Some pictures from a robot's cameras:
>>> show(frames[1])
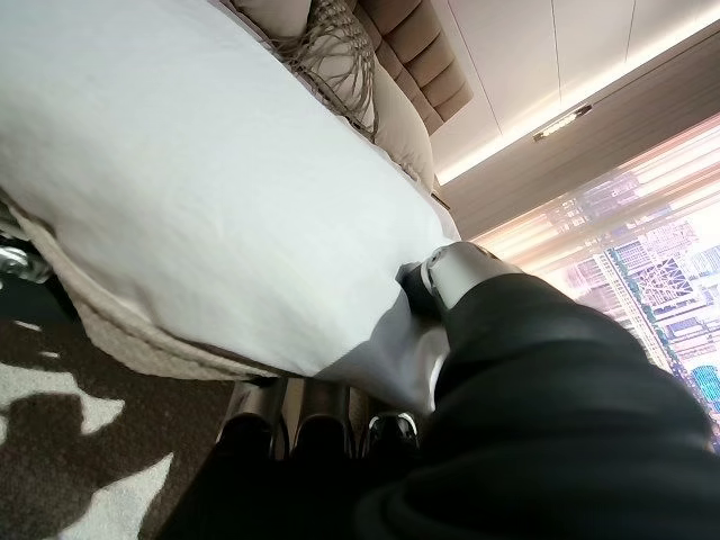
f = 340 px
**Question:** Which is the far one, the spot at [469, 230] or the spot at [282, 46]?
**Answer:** Given the spot at [469, 230] and the spot at [282, 46], the farther one from the lens is the spot at [469, 230].

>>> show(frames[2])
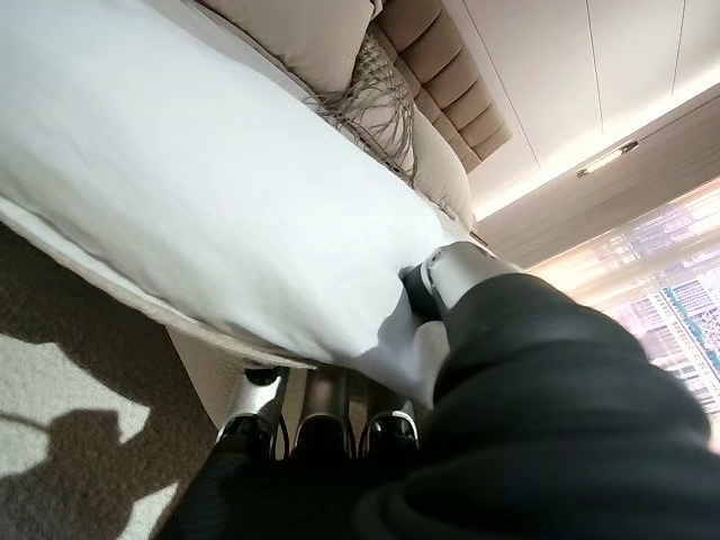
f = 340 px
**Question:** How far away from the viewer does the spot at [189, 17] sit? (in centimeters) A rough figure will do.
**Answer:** From the lens, the spot at [189, 17] is about 64 cm away.

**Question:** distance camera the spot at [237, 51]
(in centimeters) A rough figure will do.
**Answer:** From the viewpoint of this photo, the spot at [237, 51] is 75 cm away.

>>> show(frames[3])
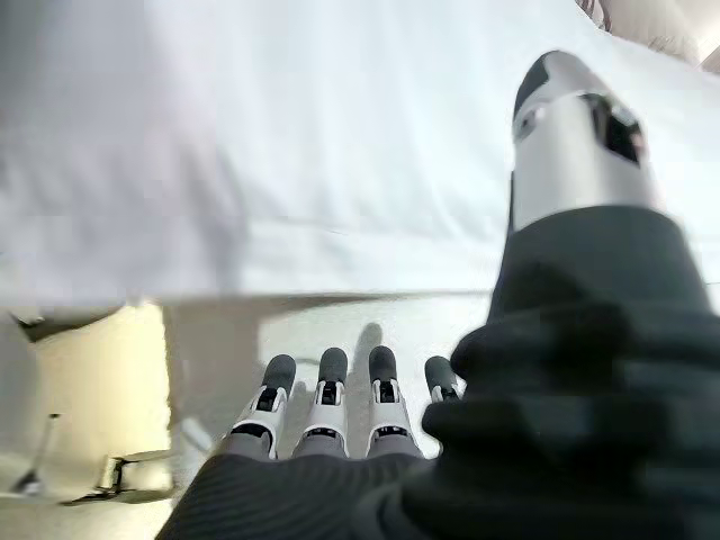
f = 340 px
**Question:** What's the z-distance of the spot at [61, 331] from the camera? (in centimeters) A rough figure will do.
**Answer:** The distance from the camera to the spot at [61, 331] is 60 cm.

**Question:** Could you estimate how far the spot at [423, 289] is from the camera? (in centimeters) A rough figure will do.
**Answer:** The spot at [423, 289] appears at a camera distance of 32 cm.

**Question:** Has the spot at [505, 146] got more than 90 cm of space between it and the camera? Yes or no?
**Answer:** No.

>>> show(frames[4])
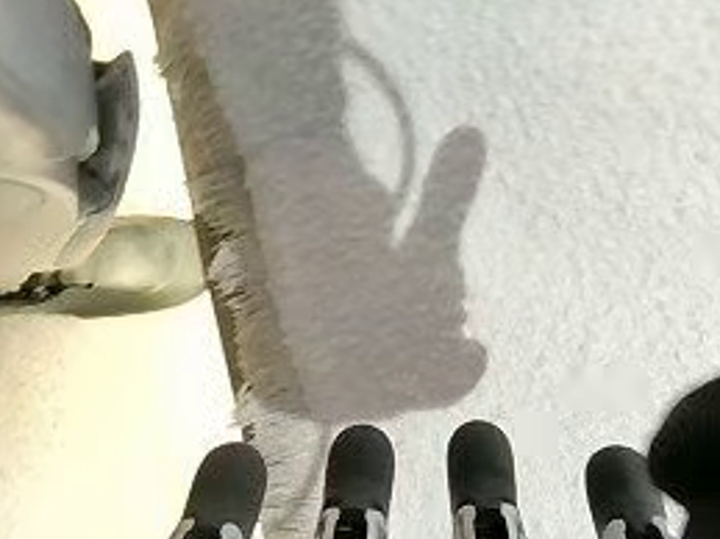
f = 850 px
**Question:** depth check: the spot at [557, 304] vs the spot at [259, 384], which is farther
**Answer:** Of the pair the spot at [557, 304] and the spot at [259, 384], the one farther out is the spot at [259, 384].

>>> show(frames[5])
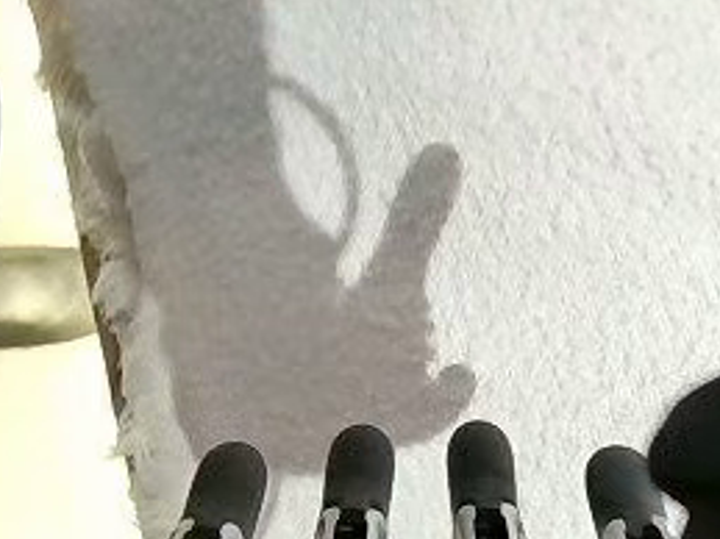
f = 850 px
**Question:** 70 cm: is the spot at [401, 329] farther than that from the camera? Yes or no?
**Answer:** No.

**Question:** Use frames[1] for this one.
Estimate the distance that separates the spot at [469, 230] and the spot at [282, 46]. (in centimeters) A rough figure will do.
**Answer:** The spot at [282, 46] lies at a distance from the spot at [469, 230] of about 249 cm.

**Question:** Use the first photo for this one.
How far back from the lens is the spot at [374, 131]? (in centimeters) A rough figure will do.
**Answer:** Along the camera's viewing axis, the spot at [374, 131] is 127 cm out.

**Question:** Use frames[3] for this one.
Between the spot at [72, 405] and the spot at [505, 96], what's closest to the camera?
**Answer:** Of the spot at [72, 405] and the spot at [505, 96], nearest the camera position is the spot at [505, 96].

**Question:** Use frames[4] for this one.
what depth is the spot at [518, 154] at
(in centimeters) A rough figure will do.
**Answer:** The spot at [518, 154] appears at a camera distance of 30 cm.

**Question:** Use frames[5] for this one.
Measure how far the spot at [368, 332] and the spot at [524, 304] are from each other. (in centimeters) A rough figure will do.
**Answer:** Taking depth into account, the spot at [368, 332] and the spot at [524, 304] are 6 cm apart.

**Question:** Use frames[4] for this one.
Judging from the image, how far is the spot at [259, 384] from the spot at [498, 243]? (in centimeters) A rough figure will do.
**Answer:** The Euclidean distance from the spot at [259, 384] to the spot at [498, 243] measures 12 cm.

